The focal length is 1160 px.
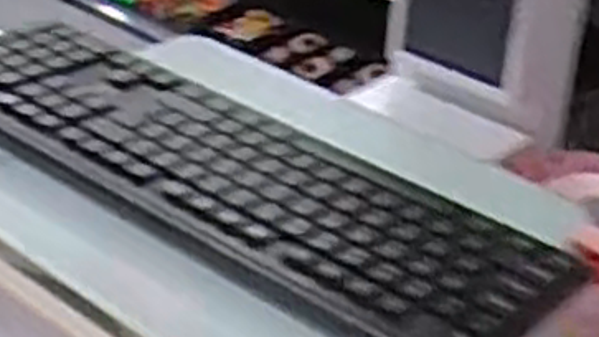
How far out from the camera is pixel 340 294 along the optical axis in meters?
0.541

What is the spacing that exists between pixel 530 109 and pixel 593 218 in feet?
0.345

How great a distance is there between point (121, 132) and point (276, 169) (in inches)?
3.64

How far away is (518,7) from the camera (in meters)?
0.744

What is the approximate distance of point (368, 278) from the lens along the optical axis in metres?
0.552

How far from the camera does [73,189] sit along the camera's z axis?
642 mm

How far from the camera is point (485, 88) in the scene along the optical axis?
0.789 m

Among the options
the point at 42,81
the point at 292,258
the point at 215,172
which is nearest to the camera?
the point at 292,258

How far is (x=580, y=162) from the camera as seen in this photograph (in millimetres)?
768

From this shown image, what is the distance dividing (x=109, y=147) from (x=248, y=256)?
11.3 centimetres

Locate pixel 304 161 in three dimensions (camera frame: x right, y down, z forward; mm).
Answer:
(3, -4, 638)

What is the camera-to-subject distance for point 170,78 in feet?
2.377

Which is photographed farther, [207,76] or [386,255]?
[207,76]

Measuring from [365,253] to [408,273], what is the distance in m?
0.026

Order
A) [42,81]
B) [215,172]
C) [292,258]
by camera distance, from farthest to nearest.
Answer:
1. [42,81]
2. [215,172]
3. [292,258]

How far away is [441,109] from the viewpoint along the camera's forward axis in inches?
32.15

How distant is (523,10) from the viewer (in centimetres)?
74.5

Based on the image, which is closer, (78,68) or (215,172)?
(215,172)

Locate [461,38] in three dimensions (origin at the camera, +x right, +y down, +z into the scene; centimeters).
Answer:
(11.0, -8.8, 78.6)

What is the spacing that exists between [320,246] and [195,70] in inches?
8.97

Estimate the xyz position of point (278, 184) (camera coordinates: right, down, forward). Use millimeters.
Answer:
(-11, 8, 615)

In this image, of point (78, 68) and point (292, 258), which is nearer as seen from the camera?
point (292, 258)

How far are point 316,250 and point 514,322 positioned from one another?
4.01 inches
